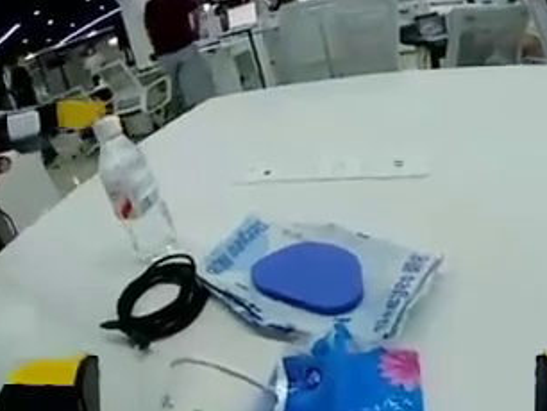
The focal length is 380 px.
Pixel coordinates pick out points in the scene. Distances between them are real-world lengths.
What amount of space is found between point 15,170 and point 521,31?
261.7 centimetres

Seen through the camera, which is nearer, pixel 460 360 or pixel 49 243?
pixel 460 360

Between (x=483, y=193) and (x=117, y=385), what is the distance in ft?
1.431

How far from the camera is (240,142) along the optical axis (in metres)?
0.765

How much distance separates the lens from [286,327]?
0.298m

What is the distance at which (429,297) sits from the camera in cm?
29.2

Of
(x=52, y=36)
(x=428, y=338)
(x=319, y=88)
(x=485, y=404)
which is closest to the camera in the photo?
(x=485, y=404)

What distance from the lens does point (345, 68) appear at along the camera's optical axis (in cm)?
109.9

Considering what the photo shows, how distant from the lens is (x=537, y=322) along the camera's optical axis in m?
0.229

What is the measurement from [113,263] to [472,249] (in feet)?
1.434

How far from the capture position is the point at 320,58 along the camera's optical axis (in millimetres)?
1139

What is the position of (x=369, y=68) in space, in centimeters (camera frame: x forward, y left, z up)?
(105.1, -28.3, 41.1)

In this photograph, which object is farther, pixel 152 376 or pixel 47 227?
pixel 47 227

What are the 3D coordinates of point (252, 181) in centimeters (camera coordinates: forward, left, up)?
(58.1, 3.2, 3.7)

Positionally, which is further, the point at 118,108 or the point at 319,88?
the point at 118,108

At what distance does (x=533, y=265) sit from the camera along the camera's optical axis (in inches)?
10.90

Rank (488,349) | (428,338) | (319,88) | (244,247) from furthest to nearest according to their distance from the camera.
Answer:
(319,88), (244,247), (428,338), (488,349)

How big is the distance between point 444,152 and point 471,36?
1.279 metres

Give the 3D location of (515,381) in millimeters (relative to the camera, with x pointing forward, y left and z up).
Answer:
(197, -162, -124)

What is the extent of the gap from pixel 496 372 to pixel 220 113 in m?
0.963

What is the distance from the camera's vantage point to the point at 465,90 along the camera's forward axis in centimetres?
72.5

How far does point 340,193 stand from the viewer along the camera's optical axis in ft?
1.570

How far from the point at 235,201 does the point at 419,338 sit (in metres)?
0.345
